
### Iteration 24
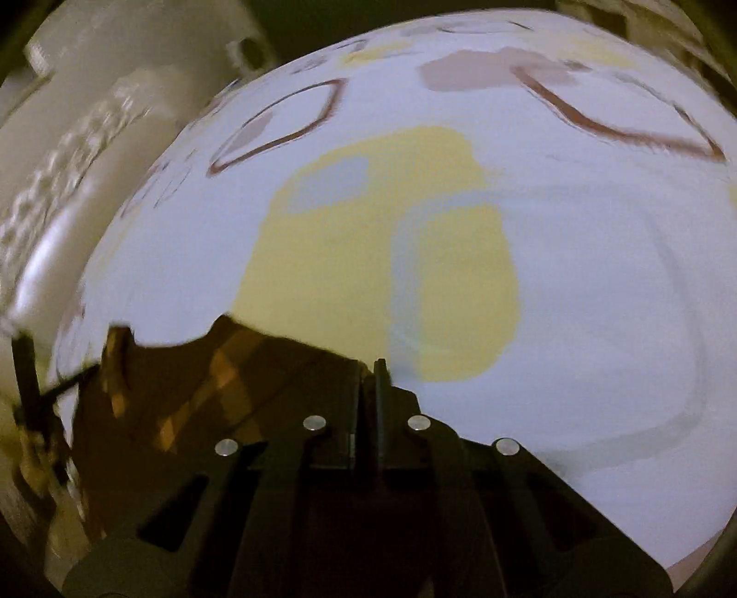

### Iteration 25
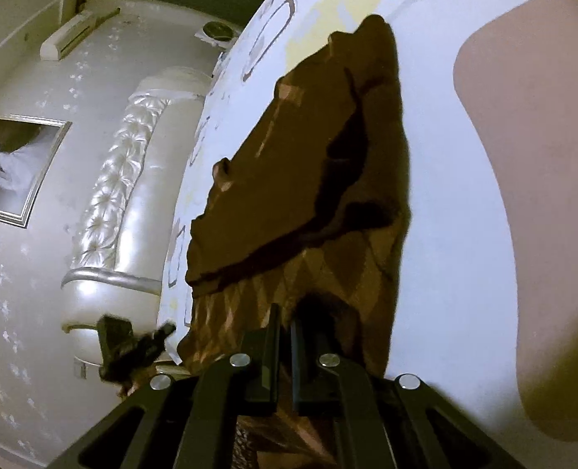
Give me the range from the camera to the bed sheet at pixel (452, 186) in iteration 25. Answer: 9.1 cm
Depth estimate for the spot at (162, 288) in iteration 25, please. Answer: 103.2 cm
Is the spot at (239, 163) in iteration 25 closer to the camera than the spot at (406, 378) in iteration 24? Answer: No
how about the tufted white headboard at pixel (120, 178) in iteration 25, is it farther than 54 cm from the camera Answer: Yes
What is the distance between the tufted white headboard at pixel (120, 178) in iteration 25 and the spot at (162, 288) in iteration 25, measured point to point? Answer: 68.4 cm
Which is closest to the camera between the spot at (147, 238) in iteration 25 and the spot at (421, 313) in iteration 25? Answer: The spot at (421, 313) in iteration 25
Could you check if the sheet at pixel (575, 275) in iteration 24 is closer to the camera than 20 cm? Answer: Yes
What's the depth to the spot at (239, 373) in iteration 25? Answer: 7.2 cm
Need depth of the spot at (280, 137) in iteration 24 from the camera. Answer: 34.7 cm
